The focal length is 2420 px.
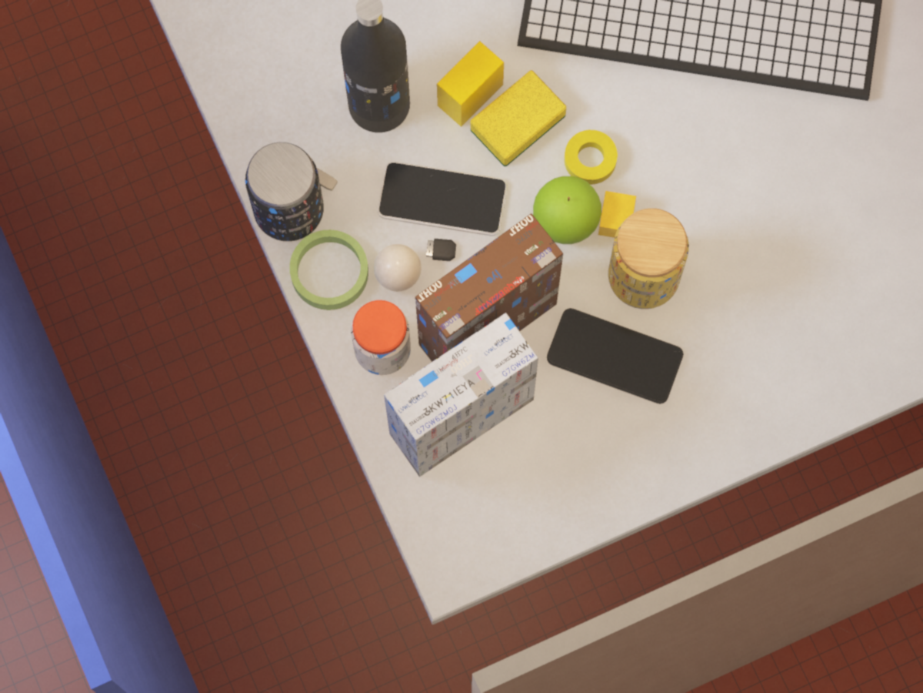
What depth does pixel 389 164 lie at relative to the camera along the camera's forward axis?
292.3 centimetres

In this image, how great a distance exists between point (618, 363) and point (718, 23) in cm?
44.6

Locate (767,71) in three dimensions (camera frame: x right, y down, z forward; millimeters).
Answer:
(372, -334, 2942)

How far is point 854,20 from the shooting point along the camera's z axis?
9.708ft

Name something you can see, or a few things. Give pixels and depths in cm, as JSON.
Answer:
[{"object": "box", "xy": [470, 83], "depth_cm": 287.5}, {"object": "plug", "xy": [441, 249], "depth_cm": 289.2}]

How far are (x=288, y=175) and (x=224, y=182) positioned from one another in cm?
84.1

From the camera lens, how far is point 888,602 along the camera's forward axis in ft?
11.325

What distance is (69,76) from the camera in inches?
143.99

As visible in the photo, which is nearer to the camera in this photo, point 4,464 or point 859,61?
point 4,464

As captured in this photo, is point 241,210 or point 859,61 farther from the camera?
point 241,210

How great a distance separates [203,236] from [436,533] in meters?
0.935

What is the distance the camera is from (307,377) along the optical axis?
11.607 feet

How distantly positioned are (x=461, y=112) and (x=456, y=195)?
0.329ft

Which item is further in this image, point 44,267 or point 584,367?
point 44,267

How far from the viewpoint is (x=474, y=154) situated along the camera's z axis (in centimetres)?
293.5

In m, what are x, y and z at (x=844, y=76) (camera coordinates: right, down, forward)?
(0.466, -0.328, 2.941)

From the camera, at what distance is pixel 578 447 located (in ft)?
9.325

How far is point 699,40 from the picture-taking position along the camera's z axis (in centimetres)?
295.3
